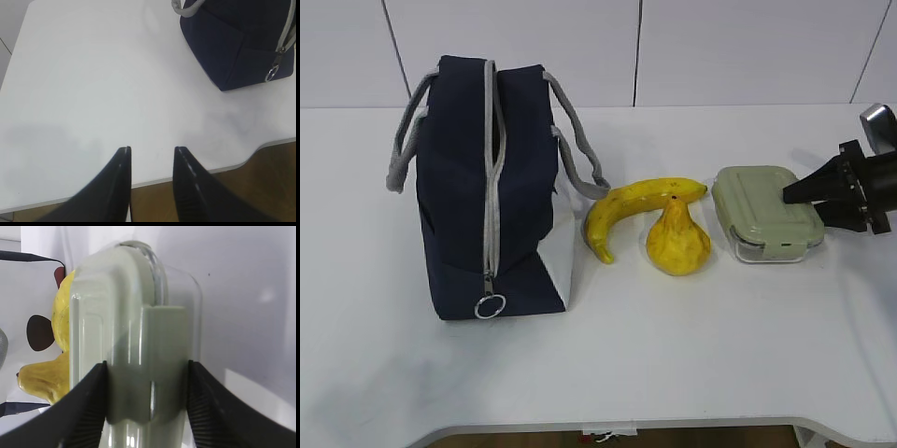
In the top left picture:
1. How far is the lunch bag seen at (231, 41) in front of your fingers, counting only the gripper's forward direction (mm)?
Around 238 millimetres forward.
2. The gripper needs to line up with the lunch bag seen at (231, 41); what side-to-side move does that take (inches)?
It's 5 inches right.
